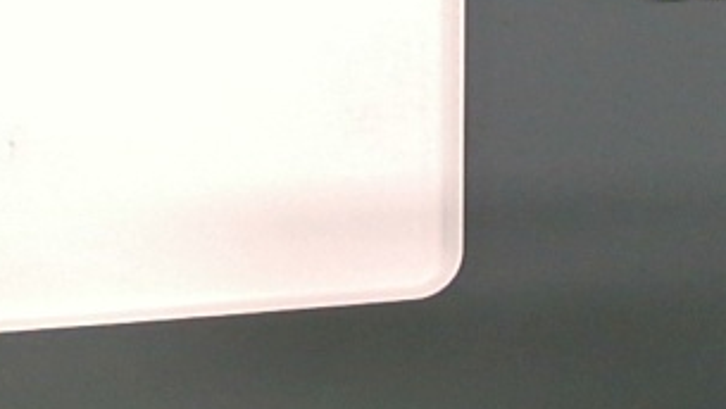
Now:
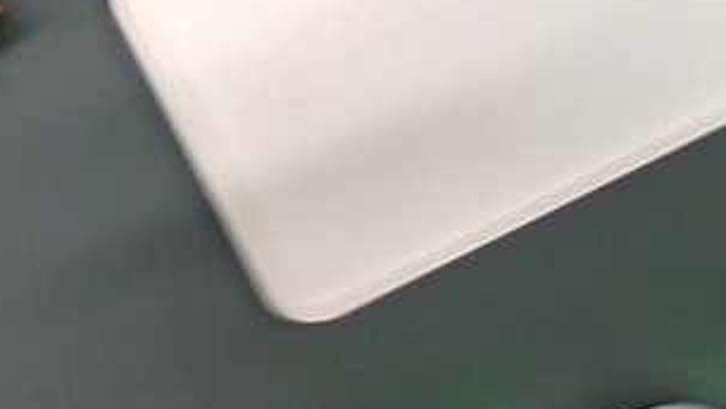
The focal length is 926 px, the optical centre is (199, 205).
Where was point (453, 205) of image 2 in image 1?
[116, 280]
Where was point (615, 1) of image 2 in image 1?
[297, 165]
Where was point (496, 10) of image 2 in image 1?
[198, 134]
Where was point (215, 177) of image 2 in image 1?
out of view
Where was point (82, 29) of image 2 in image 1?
out of view
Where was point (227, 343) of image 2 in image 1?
out of view
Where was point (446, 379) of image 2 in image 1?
out of view
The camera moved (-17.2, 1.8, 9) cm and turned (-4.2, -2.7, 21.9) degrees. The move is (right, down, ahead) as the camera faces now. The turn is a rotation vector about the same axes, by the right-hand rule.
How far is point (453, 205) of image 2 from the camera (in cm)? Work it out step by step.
In image 1: (116, 280)
Lens distortion: small
With the camera's turn undone = (116, 280) rotated by (4.2, 2.7, -21.9) degrees = (180, 231)
Parallax in x = 180 - 453 = -273 px
Pixels from centre = 180 - 199 = -19 px
Depth = (focal length * move right - pixels from centre * move ahead) / parallax = (926 * (-17.2) - (-19) * 9) / (-273) = (-15927.2 - (-171)) / (-273) = -15756.2 / (-273) = 57.7 cm
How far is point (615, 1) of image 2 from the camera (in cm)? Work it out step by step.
In image 1: (297, 165)
Lens distortion: small
With the camera's turn undone = (297, 165) rotated by (4.2, 2.7, -21.9) degrees = (306, 55)
Parallax in x = 306 - 615 = -309 px
Pixels from centre = 306 - 199 = 107 px
Depth = (focal length * move right - pixels from centre * move ahead) / parallax = (926 * (-17.2) - 107 * 9) / (-309) = (-15927.2 - 963) / (-309) = -16890.2 / (-309) = 54.7 cm
